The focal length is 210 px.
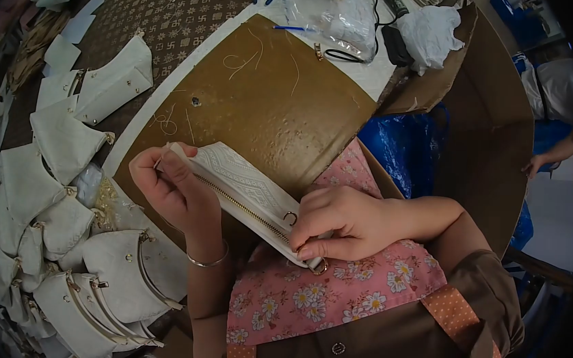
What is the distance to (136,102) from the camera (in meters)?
0.337

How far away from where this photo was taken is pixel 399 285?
0.156m

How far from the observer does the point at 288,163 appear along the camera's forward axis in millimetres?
366

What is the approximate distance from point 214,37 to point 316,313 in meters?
0.485

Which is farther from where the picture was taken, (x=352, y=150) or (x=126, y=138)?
(x=352, y=150)

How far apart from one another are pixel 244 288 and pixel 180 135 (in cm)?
28.1

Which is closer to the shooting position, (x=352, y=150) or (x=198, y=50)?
(x=198, y=50)

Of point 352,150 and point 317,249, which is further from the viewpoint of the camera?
point 352,150

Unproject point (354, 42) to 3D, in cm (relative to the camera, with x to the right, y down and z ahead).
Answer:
(15.0, -28.6, 35.9)

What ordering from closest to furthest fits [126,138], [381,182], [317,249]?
[317,249], [126,138], [381,182]

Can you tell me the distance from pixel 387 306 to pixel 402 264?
0.159ft

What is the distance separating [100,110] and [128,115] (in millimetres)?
72

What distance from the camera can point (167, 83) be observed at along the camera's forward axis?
13.30 inches

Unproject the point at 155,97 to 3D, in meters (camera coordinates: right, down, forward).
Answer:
(-0.259, -0.163, 0.337)

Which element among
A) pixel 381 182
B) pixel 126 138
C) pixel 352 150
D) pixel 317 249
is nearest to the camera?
pixel 317 249

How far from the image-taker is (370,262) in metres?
0.189

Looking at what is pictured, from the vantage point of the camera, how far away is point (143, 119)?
1.102ft

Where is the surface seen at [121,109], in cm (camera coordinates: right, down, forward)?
(-35.2, -14.8, 32.9)

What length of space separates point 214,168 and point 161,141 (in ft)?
0.651

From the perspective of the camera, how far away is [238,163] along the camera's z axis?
292 millimetres

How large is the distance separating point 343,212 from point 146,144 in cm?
36.9

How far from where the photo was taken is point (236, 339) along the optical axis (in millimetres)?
165

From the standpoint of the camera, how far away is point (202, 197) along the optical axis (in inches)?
6.97
